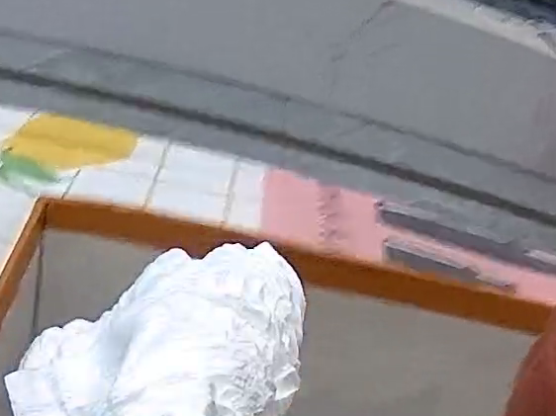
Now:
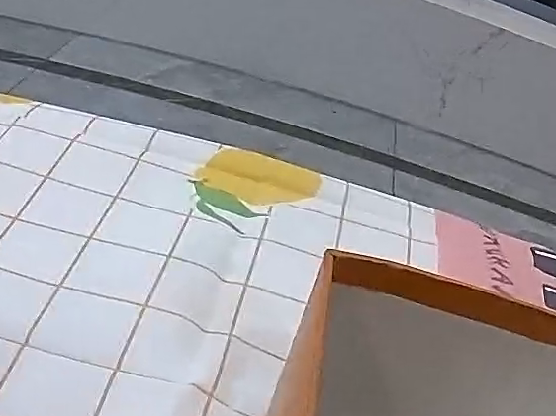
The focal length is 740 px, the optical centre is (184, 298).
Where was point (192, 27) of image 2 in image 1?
[76, 13]
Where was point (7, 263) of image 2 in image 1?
out of view
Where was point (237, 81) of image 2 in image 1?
[124, 66]
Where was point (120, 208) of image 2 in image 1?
out of view
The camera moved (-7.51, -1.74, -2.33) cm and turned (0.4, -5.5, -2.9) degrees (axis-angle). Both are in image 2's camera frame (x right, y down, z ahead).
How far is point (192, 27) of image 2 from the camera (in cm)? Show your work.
Same point in image 1: (76, 13)
Lens distortion: too large to triangulate
Depth by eye ≈ 159.2 cm
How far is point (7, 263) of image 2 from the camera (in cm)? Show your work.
Same point in image 1: out of view, so can't triangulate
Depth by eye ≈ 39.2 cm
